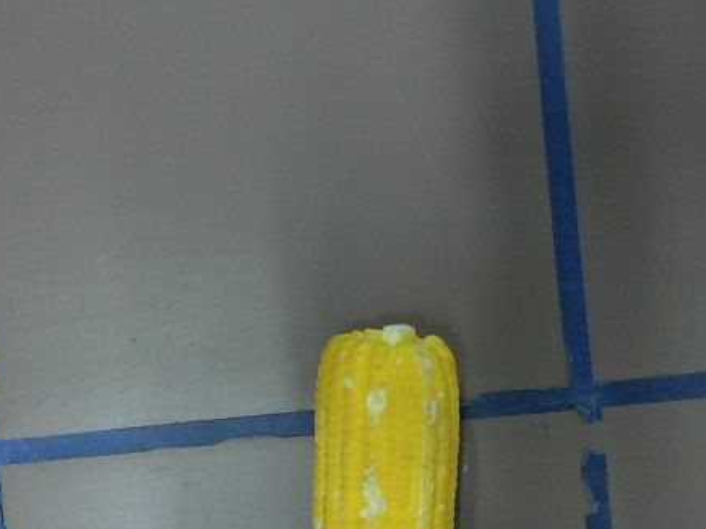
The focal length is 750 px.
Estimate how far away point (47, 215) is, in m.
0.30
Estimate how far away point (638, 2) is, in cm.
28.7
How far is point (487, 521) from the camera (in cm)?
29.9
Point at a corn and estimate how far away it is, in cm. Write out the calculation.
Pixel: (388, 385)
Endpoints: (313, 523), (451, 526)
Size in the image = √((451 − 313)² + (526 − 523)²) = 138 px
Real size ≈ 4.8 cm
Distance from the camera = focal length × real size ÷ size in the image = 750 × 4.8 ÷ 138 = 26.1 cm
